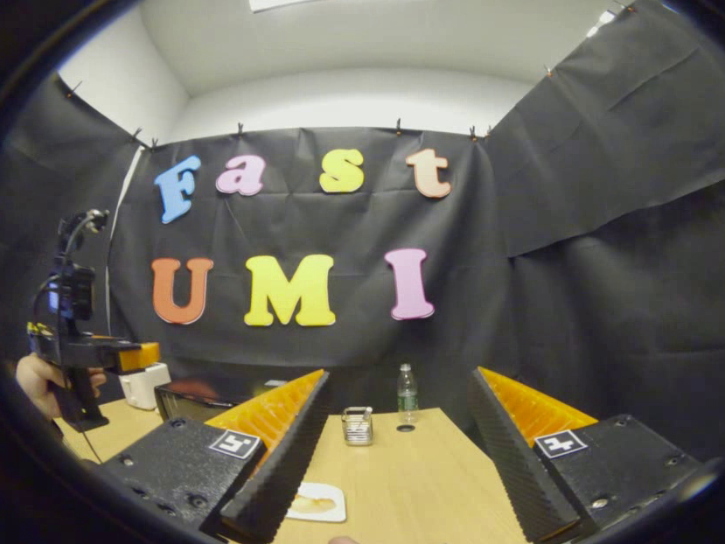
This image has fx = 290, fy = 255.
**camera to the bottle near (407, 392) distance pls
I need it in m. Leave out the unit.**
0.786

**Please tell me the depth of point (321, 223) as seen from the camera. I need it in m. Leave out the unit.**
1.161

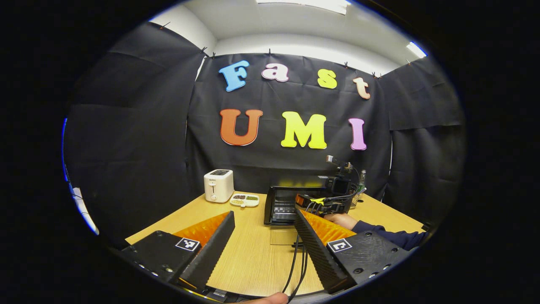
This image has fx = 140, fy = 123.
**camera to the white toaster near (218, 185) distance pls
I need it in m. Leave out the unit.**
0.667

**Please tell me the depth of the wooden table near (253, 253) as seen from the camera. I need it in m. Leave out the unit.**
0.306

